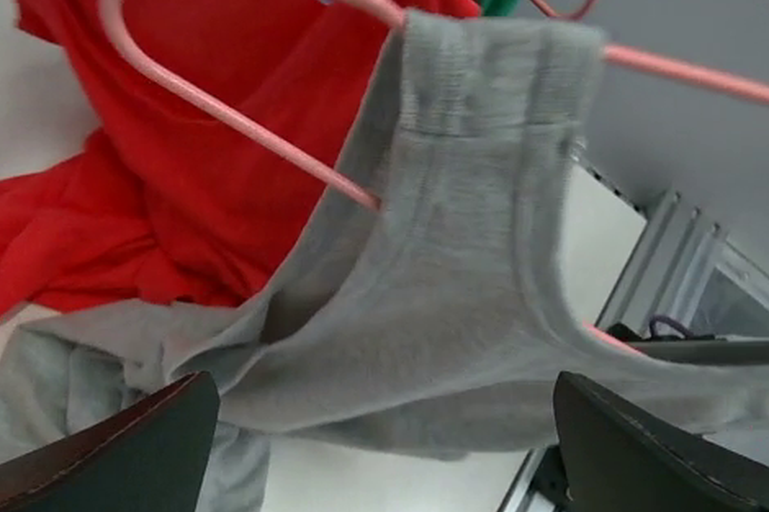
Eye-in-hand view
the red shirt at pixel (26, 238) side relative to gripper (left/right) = left
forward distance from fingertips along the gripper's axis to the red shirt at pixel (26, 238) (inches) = 10
